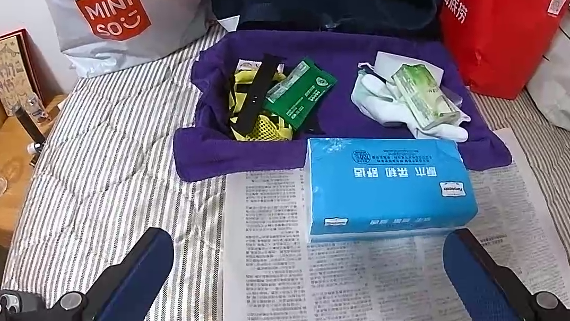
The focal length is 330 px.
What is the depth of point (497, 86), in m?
0.43
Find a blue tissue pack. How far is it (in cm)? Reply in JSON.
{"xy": [388, 188], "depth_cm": 27.3}
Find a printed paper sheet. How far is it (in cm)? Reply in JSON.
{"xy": [367, 300], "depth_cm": 26.2}
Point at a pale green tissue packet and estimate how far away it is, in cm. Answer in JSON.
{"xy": [425, 98], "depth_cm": 33.4}
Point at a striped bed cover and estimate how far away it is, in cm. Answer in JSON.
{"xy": [112, 151], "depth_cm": 35.2}
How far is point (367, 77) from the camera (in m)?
0.39
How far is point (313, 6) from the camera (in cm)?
47.0
